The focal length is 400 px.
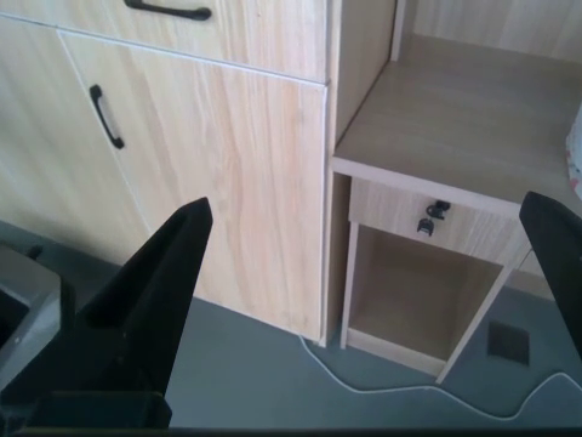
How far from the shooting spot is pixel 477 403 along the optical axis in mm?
981

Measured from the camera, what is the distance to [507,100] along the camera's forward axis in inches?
26.44

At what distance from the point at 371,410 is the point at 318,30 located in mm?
888

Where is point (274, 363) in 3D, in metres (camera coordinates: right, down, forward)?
(-0.041, 0.387, 1.064)

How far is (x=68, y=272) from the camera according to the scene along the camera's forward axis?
1273 millimetres

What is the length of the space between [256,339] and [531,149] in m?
0.829

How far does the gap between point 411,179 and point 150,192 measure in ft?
1.780

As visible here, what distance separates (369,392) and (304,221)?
56.0cm

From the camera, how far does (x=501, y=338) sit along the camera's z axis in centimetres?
107.9

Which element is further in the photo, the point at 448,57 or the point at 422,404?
the point at 422,404

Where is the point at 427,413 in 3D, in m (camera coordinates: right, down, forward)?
(0.348, 0.495, 0.973)

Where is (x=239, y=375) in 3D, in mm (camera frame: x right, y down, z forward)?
(-131, 411, 1050)

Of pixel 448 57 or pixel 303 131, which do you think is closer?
pixel 303 131

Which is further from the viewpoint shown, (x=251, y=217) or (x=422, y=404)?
(x=422, y=404)

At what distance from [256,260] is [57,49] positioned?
1.665 feet

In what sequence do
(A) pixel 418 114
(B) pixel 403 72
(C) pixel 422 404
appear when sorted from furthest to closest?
(C) pixel 422 404, (B) pixel 403 72, (A) pixel 418 114

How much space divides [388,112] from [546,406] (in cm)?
88.3

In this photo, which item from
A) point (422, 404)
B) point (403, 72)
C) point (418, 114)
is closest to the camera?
point (418, 114)

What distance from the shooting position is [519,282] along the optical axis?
1143 mm

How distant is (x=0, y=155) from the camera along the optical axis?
101.3 cm

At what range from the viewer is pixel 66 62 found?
68.6 cm

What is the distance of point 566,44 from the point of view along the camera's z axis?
0.730 meters

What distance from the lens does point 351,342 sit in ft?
3.498
